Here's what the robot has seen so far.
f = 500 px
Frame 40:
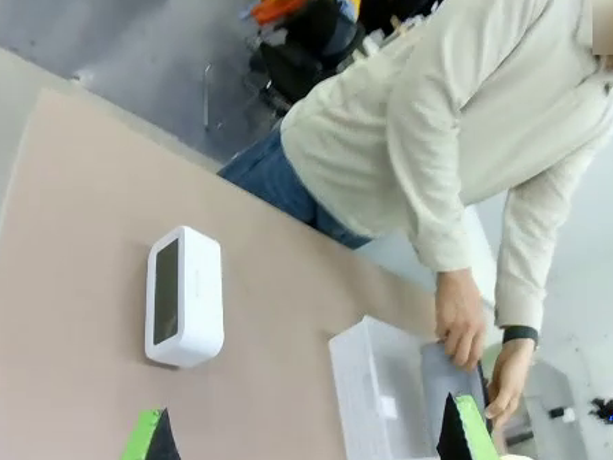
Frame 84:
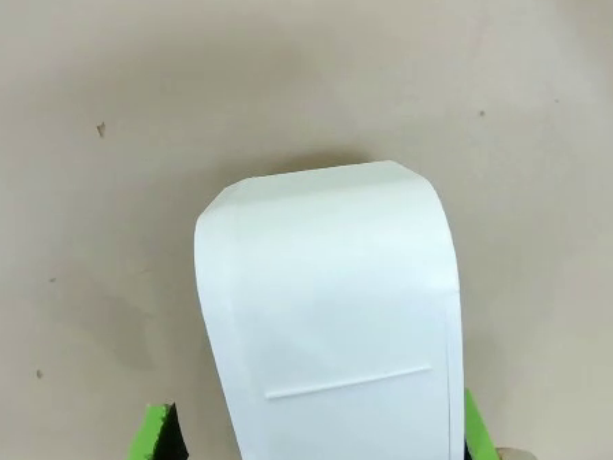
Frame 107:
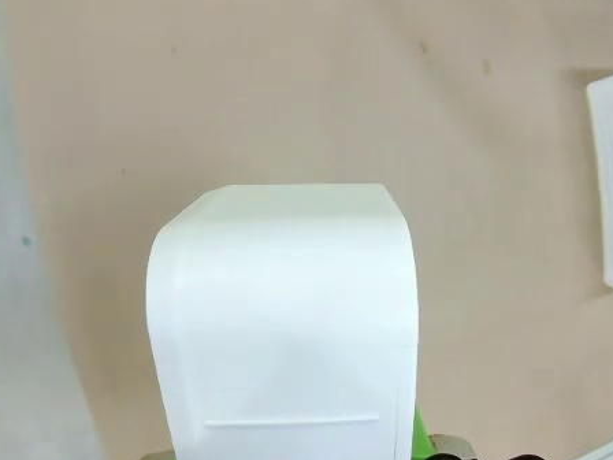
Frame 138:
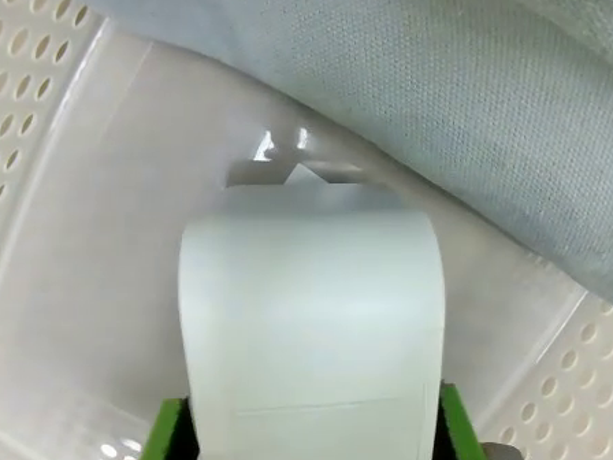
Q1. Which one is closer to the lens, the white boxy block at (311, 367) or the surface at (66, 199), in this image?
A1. the white boxy block at (311, 367)

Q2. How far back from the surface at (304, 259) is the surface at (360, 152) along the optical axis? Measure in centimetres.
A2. ~6.4cm

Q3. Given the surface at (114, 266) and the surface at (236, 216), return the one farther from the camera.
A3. the surface at (114, 266)

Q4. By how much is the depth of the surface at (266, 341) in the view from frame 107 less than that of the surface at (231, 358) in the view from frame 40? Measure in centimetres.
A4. 47.5cm

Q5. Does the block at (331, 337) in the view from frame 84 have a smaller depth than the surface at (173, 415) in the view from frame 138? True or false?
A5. true

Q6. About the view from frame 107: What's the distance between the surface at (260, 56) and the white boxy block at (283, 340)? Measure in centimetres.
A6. ~30.7cm

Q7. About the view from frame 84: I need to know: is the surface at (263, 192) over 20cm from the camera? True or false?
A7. false

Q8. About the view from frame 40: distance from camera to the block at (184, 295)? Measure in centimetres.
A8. ~45.2cm

